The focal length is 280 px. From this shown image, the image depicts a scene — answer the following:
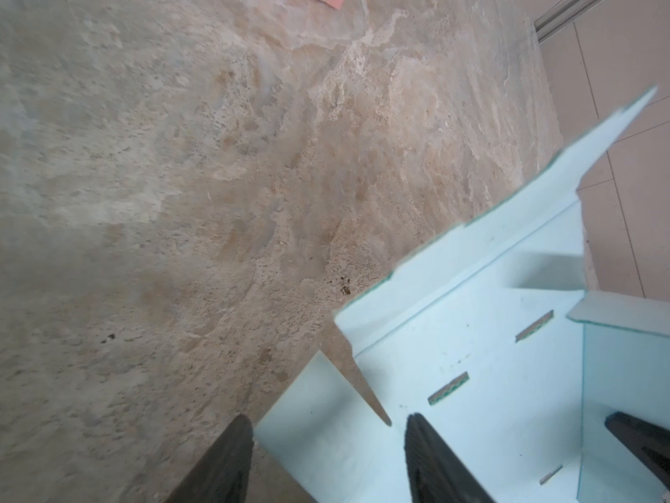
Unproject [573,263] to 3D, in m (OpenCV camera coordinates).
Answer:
(0.096, 0.005, 0.116)

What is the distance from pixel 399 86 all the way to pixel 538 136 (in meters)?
0.342

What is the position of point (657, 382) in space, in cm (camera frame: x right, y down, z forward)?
(14.3, 5.4, 12.6)

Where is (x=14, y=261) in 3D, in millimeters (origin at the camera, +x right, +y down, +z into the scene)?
(-106, 3, 90)

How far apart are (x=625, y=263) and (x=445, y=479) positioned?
71.7cm

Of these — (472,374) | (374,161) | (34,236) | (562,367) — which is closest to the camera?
(34,236)

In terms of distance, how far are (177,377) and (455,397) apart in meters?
0.118

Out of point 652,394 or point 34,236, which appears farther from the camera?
point 652,394

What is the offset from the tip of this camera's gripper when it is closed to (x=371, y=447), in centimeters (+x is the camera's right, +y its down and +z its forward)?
(1.8, 1.7, 1.8)

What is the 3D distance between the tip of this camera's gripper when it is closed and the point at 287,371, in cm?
5.1

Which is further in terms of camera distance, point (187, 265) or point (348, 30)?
point (348, 30)

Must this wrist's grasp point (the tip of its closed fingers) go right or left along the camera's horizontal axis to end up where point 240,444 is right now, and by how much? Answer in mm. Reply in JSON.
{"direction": "left", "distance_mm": 24}

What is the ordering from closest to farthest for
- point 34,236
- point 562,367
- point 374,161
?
1. point 34,236
2. point 562,367
3. point 374,161

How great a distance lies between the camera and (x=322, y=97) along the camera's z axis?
0.191 m

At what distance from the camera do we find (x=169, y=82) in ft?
0.436

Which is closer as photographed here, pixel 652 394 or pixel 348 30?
pixel 652 394

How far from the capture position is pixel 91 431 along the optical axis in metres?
0.092

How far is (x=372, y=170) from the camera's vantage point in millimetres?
207

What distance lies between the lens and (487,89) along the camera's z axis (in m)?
0.371

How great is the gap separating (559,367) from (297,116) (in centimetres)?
19.0

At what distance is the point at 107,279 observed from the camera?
0.340ft

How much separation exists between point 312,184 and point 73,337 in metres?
0.127

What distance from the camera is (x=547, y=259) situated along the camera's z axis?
11.2 centimetres

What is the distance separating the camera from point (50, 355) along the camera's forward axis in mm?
90

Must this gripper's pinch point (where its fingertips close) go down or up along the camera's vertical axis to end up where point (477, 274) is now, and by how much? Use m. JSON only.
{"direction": "up", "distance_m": 0.048}

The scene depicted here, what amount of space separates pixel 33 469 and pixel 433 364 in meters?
0.139

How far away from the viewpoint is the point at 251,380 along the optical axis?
0.127m
